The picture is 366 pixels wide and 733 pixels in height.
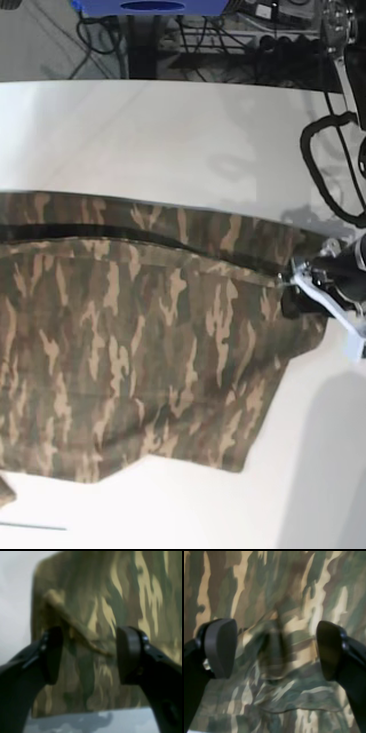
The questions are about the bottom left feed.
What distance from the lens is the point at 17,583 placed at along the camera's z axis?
0.463 ft

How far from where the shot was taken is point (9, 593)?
0.457 feet

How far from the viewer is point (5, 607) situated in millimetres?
138

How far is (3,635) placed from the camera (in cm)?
13.7

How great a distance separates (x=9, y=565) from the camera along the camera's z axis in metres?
0.14

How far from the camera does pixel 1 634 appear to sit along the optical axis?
0.14m

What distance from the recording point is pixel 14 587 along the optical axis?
14.0 centimetres
